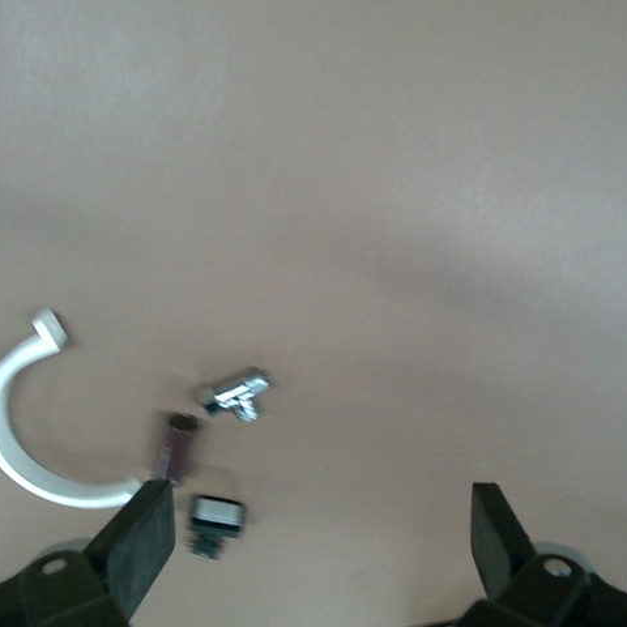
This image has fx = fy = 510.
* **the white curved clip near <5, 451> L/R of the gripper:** left
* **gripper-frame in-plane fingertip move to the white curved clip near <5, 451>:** left by 28.9 centimeters, down by 7.4 centimeters
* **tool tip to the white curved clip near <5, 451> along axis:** 26.0 centimeters
